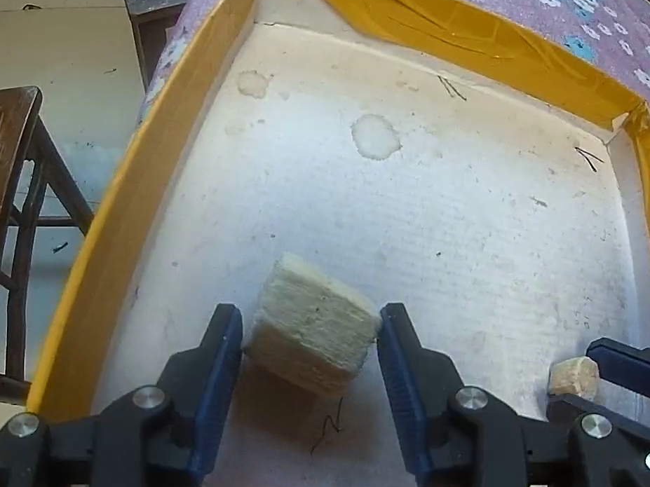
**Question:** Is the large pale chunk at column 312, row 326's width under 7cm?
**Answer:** Yes

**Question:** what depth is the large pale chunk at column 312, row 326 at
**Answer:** The large pale chunk at column 312, row 326 sits about 10.9cm away.

